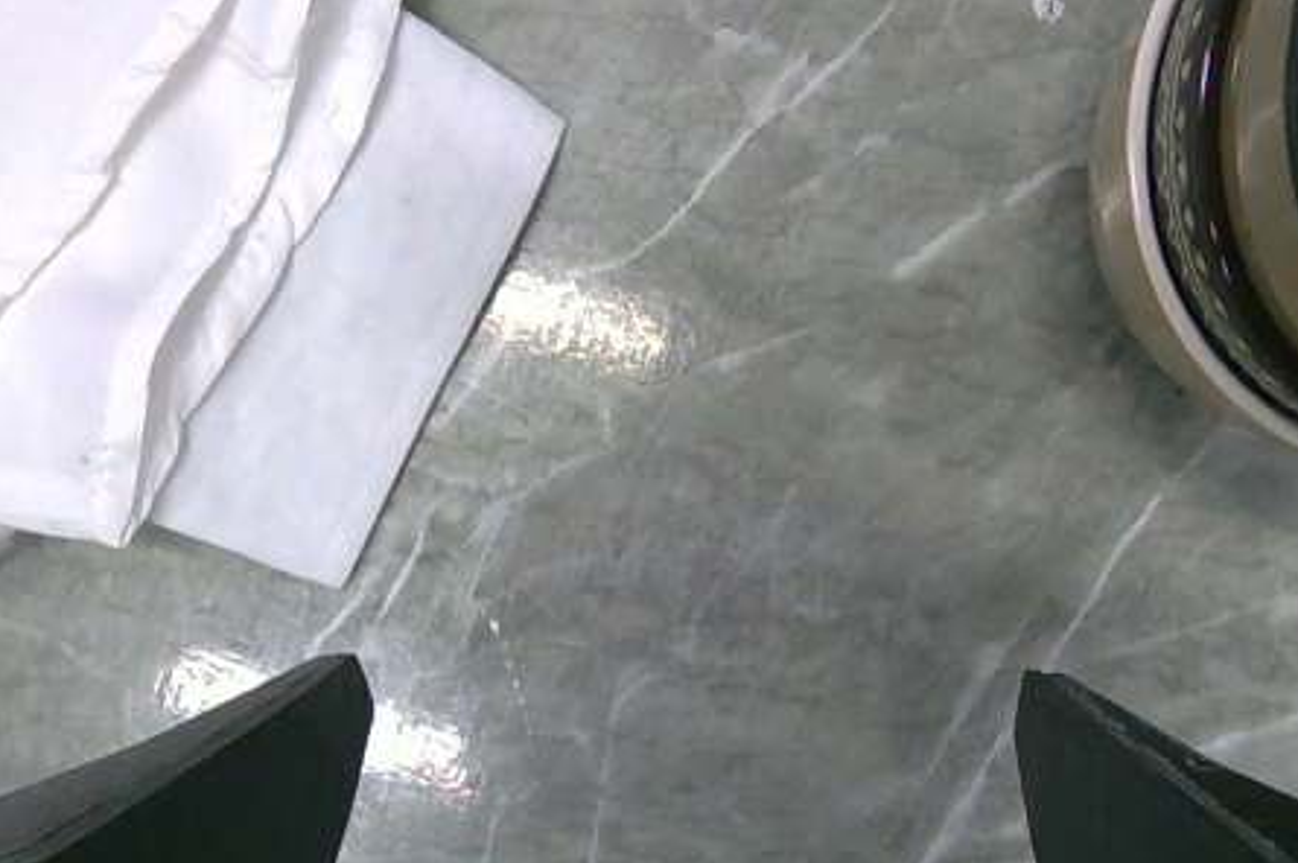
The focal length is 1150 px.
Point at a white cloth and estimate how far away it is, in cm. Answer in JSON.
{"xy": [293, 453], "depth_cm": 22.6}
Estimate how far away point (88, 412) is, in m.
0.200
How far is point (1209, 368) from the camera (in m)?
0.196
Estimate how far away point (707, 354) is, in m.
0.245
